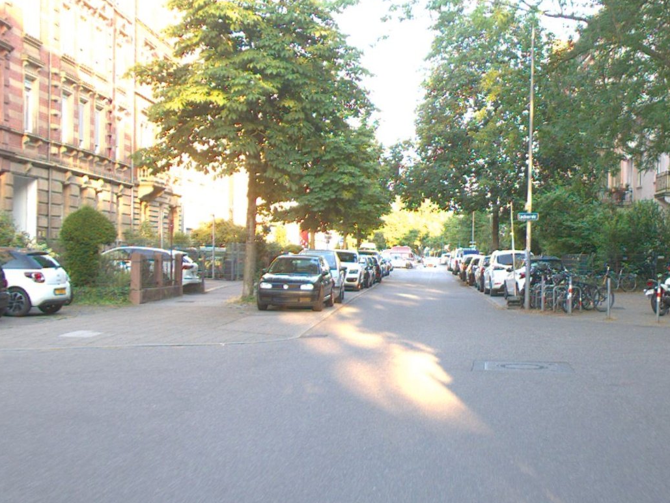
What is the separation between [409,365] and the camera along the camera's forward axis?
44.0ft

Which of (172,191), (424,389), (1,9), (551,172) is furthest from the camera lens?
(172,191)

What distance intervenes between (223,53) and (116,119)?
73.2 feet

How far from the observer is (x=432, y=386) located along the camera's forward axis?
11363mm

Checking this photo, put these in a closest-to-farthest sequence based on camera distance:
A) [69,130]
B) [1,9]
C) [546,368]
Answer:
[546,368] → [1,9] → [69,130]

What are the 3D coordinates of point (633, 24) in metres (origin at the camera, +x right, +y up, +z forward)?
(8.16, 5.94, 28.19)

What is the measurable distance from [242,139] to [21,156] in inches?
535

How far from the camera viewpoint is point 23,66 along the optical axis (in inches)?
1579

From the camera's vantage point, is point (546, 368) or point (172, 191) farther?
point (172, 191)

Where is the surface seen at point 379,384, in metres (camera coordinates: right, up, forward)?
(0.50, -1.39, 11.58)

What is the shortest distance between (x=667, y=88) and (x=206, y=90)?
43.2 feet

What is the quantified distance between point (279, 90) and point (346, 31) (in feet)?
10.0

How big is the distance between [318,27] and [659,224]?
63.8ft

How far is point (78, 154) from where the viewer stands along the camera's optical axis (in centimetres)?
4592

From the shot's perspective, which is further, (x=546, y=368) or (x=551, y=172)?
(x=551, y=172)

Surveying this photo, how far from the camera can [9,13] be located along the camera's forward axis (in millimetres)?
38768

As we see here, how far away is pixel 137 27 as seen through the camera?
181 ft

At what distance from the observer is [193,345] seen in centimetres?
1753

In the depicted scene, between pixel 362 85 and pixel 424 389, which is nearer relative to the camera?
pixel 424 389

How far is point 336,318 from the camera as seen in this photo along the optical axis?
25.0m

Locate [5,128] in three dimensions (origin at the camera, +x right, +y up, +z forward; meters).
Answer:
(-11.41, 4.08, 38.34)

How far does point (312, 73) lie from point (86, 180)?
19.2 m

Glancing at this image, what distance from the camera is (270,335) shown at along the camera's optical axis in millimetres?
20175
